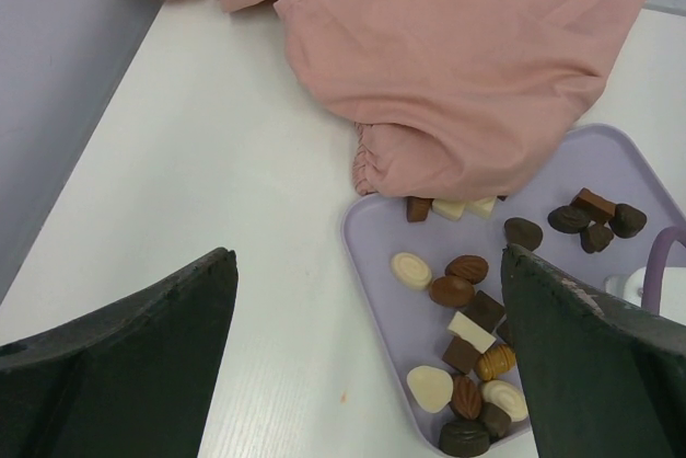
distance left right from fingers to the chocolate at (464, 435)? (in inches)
Right 2.6 in.
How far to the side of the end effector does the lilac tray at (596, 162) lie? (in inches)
Right 8.8 in.
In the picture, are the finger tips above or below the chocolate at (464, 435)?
Above.
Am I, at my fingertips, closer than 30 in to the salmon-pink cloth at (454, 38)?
Yes.
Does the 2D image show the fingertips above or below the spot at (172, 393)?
Above.
